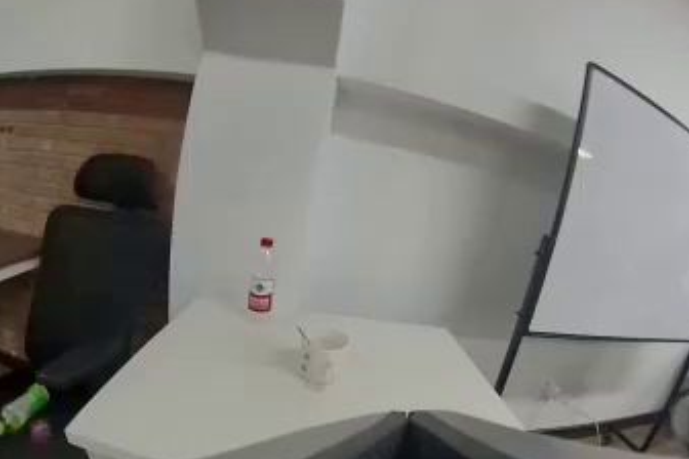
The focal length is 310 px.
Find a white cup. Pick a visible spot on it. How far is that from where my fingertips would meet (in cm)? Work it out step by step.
Where the fingertips would meet: at (405, 407), depth ≈ 11.0 cm
White cup: at (322, 353), depth ≈ 59.3 cm
Ahead = object depth − fingertip depth = 59.3 − 11.0 = 48.3 cm
Right of the fingertips ≈ -12.9 cm
Down from the fingertips ≈ 12.2 cm
Distance = √(ahead² + right² + down²) = √(48.3² + (-12.9)² + 12.2²) = 51.5 cm
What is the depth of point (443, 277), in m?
1.170
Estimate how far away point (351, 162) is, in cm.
104.0
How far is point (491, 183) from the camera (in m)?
1.123
